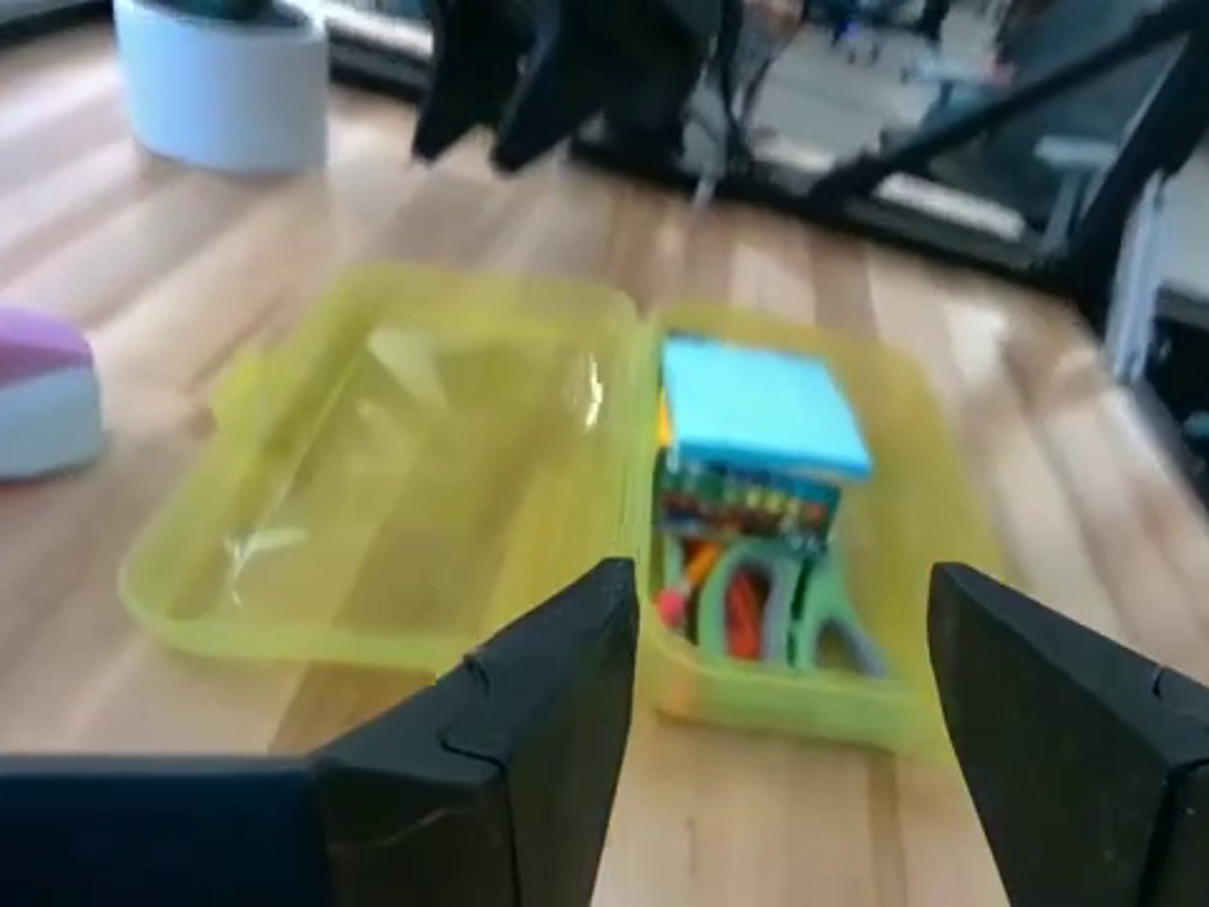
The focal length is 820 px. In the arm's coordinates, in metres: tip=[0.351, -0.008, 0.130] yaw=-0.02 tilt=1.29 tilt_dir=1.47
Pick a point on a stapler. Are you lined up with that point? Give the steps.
Stapler: at (3, 376)
Going straight down, the gripper lands: below the picture
Offset right in the picture ≈ -0.202 m
Offset up in the picture ≈ 0.127 m
Picture right, in the arm's axes = (cos(yaw), sin(yaw)) = (cos(-0.02), sin(-0.02)) = (1.000, -0.020)
Picture up, in the arm's axes = (-sin(yaw), cos(yaw)) = (0.020, 1.000)
Move = offset right · picture right + offset up · picture up = -0.202 · (1.000, -0.020) + 0.127 · (0.020, 1.000) = (-0.199, 0.131) m
Target = tip + move = (0.351, -0.008) + (-0.199, 0.131) = (0.152, 0.123) m
Length of the move = √((-0.199)² + 0.131²) = 0.238 m
Lined up (within 0.02 m)? 0.238 ≥ 0.02, so no
